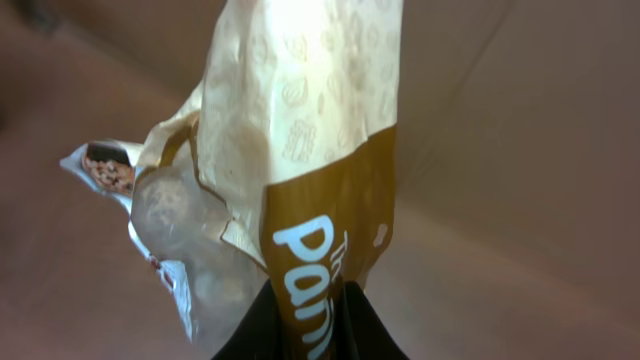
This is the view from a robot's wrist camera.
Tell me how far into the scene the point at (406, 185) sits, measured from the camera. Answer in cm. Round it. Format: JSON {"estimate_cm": 48}
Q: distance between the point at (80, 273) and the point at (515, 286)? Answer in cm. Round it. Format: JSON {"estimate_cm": 57}
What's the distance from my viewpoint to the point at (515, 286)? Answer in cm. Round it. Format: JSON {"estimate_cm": 45}
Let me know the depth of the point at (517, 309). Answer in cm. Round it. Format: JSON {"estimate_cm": 44}
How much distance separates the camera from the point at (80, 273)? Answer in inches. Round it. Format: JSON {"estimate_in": 16}
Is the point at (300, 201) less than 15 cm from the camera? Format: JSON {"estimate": true}
